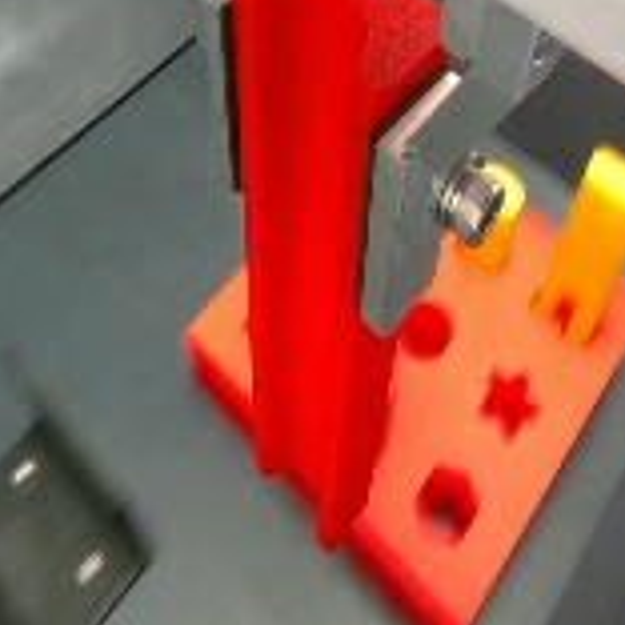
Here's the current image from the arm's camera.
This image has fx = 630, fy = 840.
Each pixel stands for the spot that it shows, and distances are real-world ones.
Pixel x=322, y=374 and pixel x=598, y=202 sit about 244mm from each other.
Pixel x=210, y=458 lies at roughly 439mm from the camera.
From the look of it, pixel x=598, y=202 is 366mm from the camera.
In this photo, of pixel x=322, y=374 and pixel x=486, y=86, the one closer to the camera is pixel x=486, y=86.
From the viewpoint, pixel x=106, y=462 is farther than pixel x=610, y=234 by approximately 67mm.
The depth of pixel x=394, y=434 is 393mm.
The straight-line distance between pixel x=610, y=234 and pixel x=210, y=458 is 279mm.
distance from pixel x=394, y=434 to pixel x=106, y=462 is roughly 204mm
